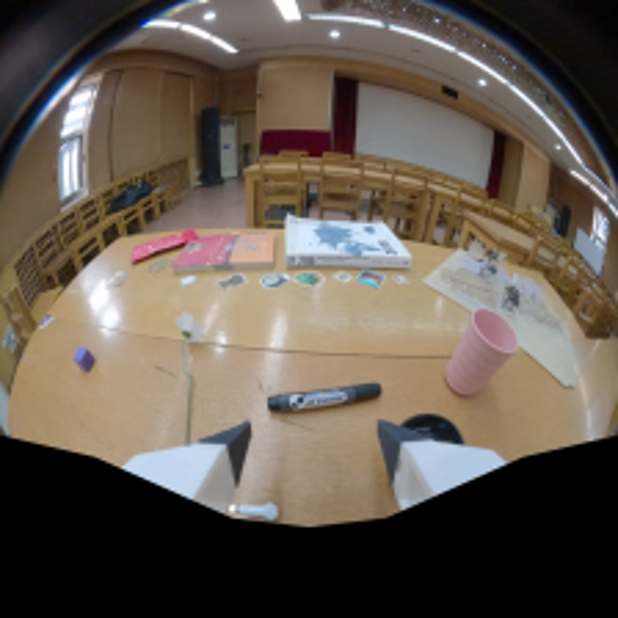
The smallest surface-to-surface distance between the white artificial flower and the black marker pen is 0.144m.
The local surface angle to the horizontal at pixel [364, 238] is 1°.
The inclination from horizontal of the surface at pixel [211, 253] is 1°.
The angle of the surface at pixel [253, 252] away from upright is 88°.
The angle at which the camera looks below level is 40°.
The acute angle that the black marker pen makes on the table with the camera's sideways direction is 10°.
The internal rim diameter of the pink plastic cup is 0.074m.
